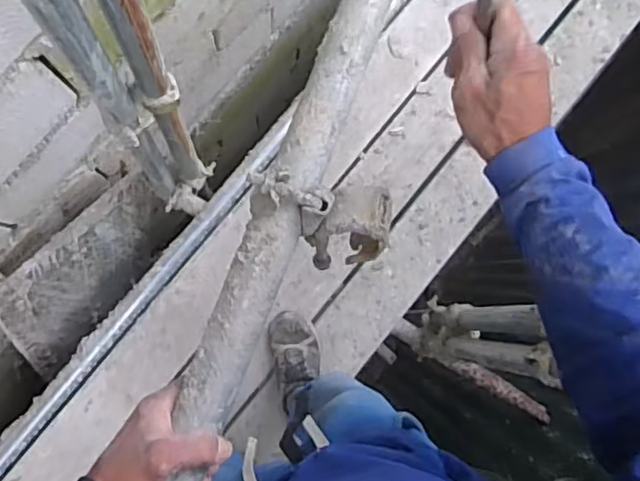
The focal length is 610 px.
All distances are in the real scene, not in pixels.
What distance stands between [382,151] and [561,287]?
105.5 centimetres

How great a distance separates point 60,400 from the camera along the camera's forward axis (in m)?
1.317

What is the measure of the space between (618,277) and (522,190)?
0.280ft

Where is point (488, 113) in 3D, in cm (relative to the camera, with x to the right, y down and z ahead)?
(12.0, -9.1, 44.2)

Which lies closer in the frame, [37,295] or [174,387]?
[174,387]

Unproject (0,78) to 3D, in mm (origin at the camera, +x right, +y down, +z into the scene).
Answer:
(-433, -219, 785)

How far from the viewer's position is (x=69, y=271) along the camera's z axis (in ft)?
4.388

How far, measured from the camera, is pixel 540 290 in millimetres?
467

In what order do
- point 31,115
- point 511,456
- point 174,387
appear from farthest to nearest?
point 511,456
point 31,115
point 174,387

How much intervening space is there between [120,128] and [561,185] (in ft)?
2.175

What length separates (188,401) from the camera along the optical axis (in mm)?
496

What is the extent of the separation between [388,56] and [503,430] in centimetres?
105.0

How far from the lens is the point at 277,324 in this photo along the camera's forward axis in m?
1.374

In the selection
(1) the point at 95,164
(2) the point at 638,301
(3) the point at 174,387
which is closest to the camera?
(2) the point at 638,301

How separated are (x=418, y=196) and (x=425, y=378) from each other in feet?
3.690

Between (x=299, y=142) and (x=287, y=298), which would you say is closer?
(x=299, y=142)

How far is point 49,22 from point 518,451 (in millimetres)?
1483

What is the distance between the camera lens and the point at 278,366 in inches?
52.95

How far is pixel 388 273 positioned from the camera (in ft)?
4.749

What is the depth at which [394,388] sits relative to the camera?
2463 mm

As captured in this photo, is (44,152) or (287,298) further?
(287,298)

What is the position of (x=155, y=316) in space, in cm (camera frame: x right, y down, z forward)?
(-38.0, 17.5, 138.2)

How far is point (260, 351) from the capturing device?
137.2cm
